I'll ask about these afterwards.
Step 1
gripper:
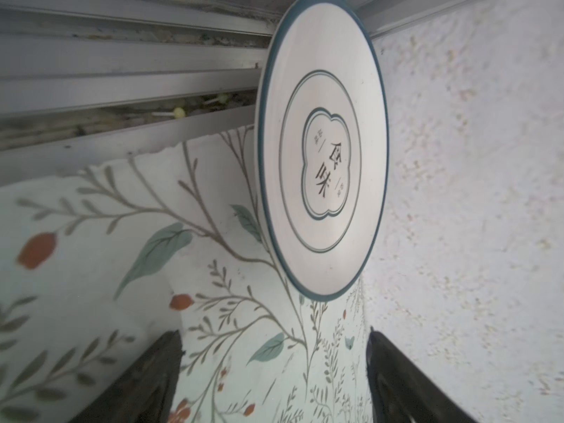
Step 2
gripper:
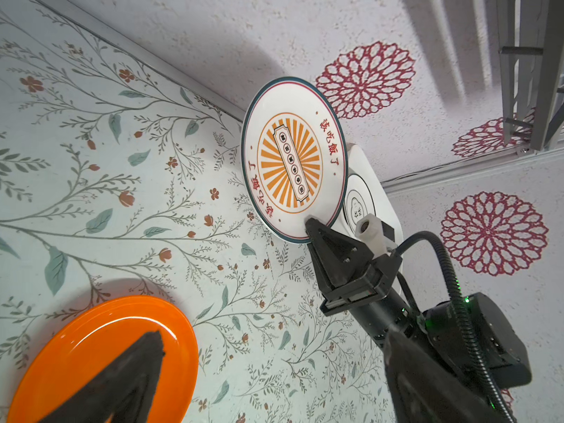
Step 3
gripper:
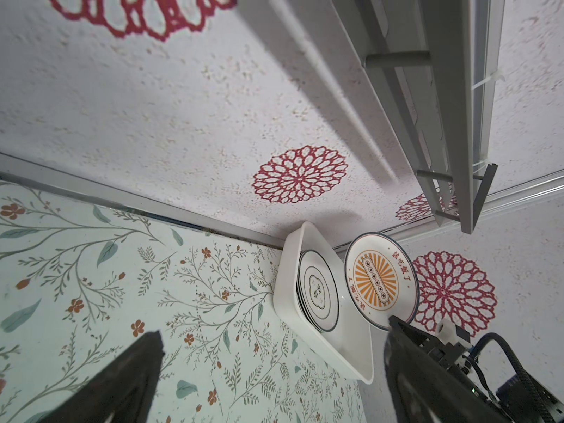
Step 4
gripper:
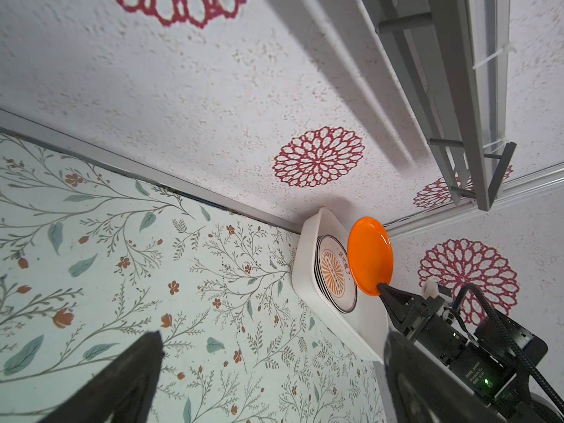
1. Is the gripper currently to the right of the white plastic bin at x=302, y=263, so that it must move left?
no
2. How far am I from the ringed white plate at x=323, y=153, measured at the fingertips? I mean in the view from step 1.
about 4.9 in
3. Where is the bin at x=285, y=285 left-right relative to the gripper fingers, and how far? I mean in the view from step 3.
right: 1.2 in
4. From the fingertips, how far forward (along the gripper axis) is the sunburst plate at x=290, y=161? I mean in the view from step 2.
about 8.5 in
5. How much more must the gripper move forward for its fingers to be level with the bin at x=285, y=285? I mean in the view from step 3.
about 11.8 in
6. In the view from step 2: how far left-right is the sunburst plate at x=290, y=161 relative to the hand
right: 1.0 in
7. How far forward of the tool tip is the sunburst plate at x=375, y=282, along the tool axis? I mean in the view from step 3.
about 12.0 in
